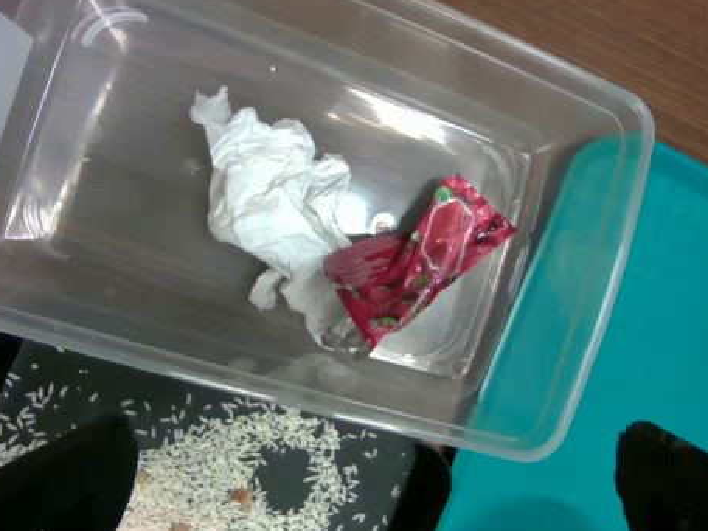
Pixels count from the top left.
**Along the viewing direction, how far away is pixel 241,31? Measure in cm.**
29.9 cm

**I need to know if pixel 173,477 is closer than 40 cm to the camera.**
yes

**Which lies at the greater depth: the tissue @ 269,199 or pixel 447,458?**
pixel 447,458

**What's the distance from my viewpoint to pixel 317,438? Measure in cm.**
32.2 cm

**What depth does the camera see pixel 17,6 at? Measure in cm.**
25.0 cm

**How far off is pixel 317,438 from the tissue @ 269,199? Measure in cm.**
15.7 cm

